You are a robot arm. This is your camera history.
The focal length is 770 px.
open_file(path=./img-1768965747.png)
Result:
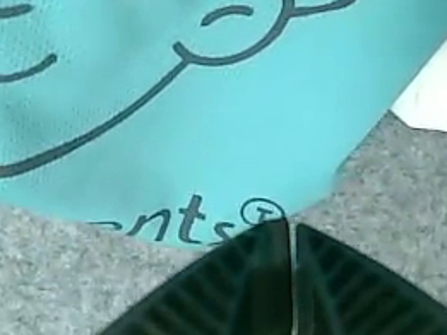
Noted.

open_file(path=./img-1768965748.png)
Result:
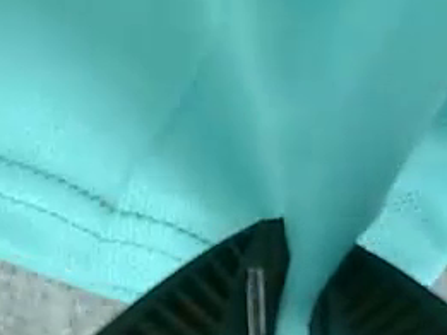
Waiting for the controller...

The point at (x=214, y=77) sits 14.1 centimeters from the camera.
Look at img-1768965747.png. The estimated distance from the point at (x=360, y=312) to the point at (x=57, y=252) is 19.7 centimeters.
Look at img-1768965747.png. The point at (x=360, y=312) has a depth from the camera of 10.9 centimeters.
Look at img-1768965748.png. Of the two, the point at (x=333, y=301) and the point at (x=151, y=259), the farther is the point at (x=151, y=259).
